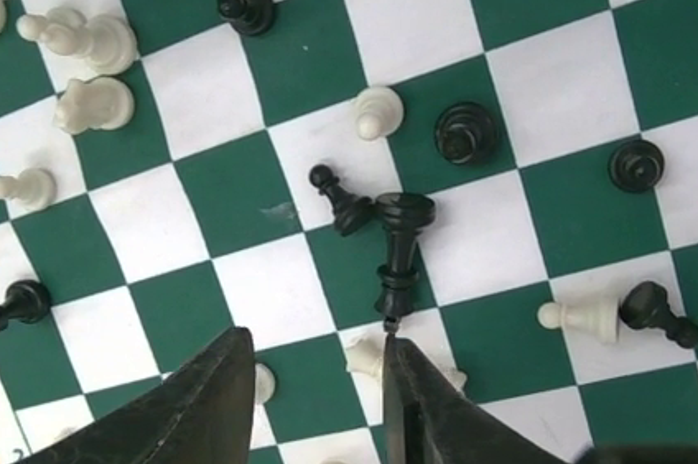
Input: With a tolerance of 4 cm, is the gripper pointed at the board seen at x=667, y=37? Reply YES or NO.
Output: NO.
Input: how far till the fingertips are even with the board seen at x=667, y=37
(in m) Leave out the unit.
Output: 0.097
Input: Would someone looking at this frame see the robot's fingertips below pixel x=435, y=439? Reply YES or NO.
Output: NO.
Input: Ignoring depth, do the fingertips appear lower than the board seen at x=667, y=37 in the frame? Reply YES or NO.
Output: YES.
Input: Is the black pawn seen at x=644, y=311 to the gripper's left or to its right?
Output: right
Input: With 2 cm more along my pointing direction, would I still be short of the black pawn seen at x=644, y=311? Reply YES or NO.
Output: YES.
